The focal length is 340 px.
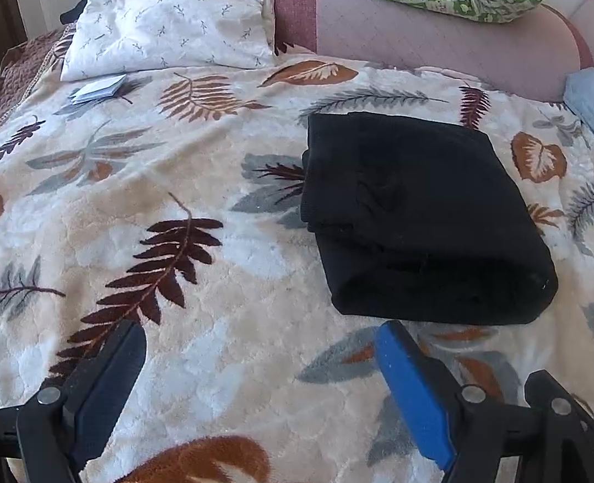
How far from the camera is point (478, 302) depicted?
22.6cm

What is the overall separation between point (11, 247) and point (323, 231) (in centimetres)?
28.1

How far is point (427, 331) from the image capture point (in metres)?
0.22

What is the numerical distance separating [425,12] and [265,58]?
0.33 meters

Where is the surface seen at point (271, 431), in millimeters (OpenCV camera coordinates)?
(-12, 109, 172)

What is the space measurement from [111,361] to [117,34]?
62.1 centimetres

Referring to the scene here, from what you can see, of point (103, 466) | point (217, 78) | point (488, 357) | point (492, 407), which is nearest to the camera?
point (492, 407)

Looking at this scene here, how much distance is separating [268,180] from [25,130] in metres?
0.41

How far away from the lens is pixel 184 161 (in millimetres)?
321

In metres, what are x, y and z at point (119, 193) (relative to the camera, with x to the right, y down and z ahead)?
(-0.153, -0.042, 0.263)

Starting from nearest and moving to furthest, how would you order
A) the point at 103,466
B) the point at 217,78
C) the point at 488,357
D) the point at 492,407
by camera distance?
the point at 492,407 → the point at 103,466 → the point at 488,357 → the point at 217,78

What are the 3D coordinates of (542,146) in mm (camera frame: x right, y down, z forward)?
(389, -141, 413)

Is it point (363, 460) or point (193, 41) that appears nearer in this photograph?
point (363, 460)

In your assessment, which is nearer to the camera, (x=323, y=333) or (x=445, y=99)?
(x=323, y=333)

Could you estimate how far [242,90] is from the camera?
1.480ft

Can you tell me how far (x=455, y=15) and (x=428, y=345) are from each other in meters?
0.61

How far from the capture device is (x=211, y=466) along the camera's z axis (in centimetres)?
15.5

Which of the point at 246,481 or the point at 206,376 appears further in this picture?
the point at 206,376

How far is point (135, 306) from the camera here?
0.21m

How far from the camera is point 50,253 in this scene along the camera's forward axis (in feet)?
0.72

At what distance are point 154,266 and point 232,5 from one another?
480mm

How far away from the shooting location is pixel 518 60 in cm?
52.9

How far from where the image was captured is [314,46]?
0.58m
